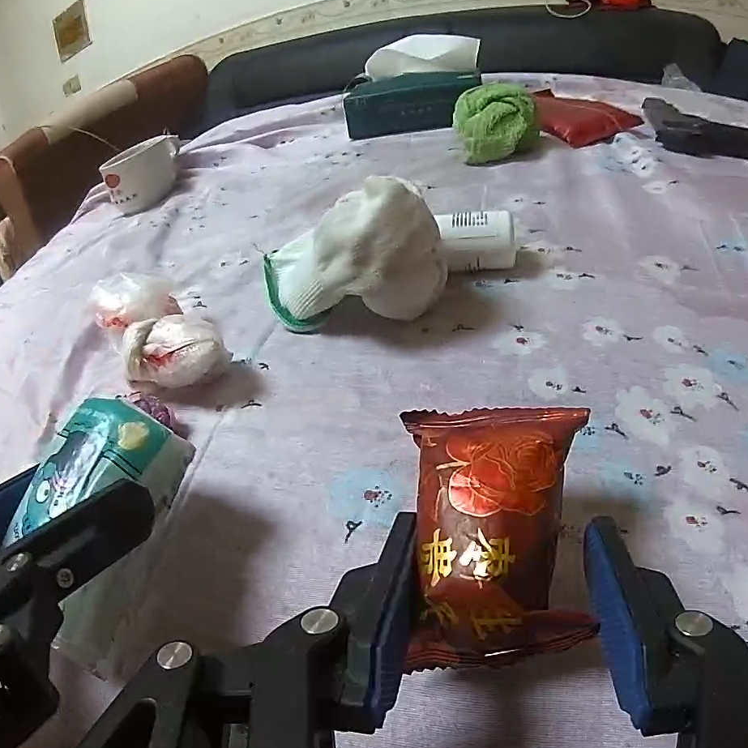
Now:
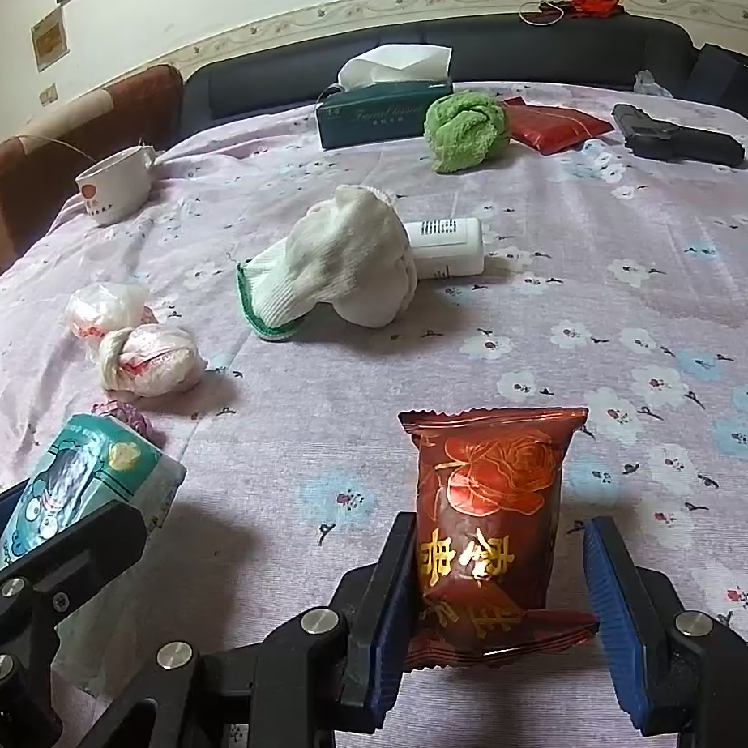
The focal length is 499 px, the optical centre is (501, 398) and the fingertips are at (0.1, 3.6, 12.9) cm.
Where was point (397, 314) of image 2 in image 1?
[427, 307]
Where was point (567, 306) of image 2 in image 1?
[599, 302]
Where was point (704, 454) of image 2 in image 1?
[736, 457]
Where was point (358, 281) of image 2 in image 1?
[387, 274]
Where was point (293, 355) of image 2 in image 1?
[321, 348]
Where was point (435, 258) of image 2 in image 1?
[466, 250]
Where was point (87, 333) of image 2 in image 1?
[111, 323]
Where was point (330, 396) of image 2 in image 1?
[358, 391]
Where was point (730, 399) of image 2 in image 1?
out of view
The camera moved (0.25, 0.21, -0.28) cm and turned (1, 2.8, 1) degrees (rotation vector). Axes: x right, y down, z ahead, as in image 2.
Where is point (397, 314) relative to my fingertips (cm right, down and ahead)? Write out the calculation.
Match in image 1: (427, 307)
Lens distortion: small
Corrected for the turn = (427, 307) rotated by (-1, -2.8, -1) degrees = (401, 317)
Shift in x = 401 − 397 = 4 px, too small to triangulate
Depth by eye ≈ 22.0 cm
Right of the camera ≈ -4.7 cm
Down from the camera ≈ -3.8 cm
From the fingertips = (right, down, depth) − fingertips = (-4.7, -3.8, 22.0) − (0.1, 3.6, 12.9) = (-4.8, -7.4, 9.1) cm
Between the fingers? no
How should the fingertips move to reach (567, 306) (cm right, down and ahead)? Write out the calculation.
Match in image 1: (599, 302)
Lens distortion: small
Corrected for the turn = (599, 302) rotated by (-1, -2.8, -1) degrees = (572, 310)
Shift in x = 572 − 567 = 5 px, too small to triangulate
Depth by eye ≈ 23.6 cm
Right of the camera = (x − centre x) × depth ÷ focal length = (567 − 501) × 23.6 ÷ 499 = 3.1 cm
Down from the camera = (y − centre y) × depth ÷ focal length = (306 − 398) × 23.6 ÷ 499 = -4.4 cm
From the fingertips = (right, down, depth) − fingertips = (3.1, -4.4, 23.6) − (0.1, 3.6, 12.9) = (3.0, -8.0, 10.7) cm
Between the fingers? no
